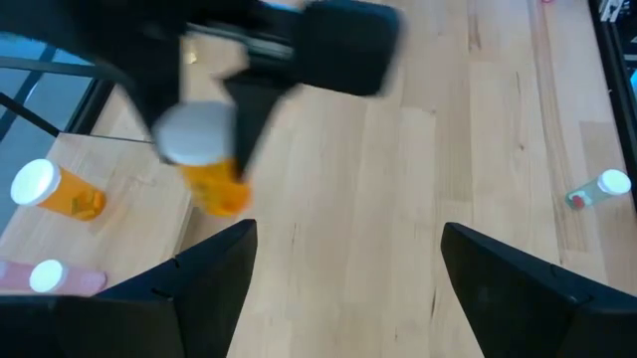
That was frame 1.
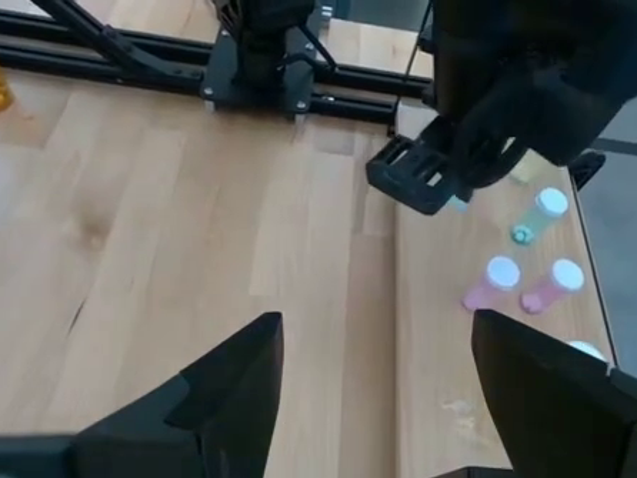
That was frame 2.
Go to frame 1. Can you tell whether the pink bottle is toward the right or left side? left
